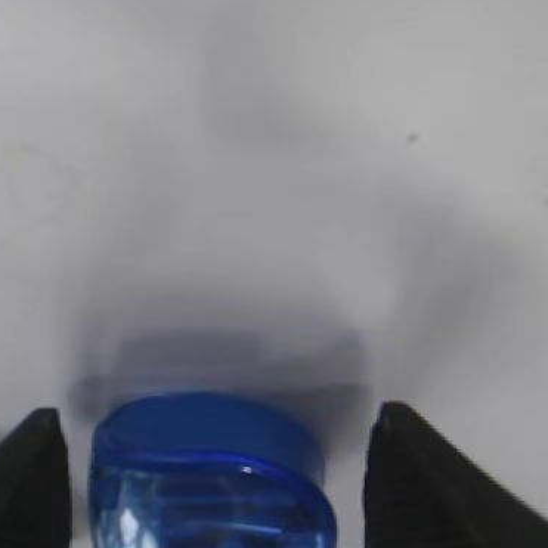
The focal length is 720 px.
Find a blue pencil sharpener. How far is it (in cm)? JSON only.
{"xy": [211, 517], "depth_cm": 11.5}
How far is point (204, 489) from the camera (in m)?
0.113
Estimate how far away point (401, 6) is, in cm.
10.2
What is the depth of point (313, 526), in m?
0.116
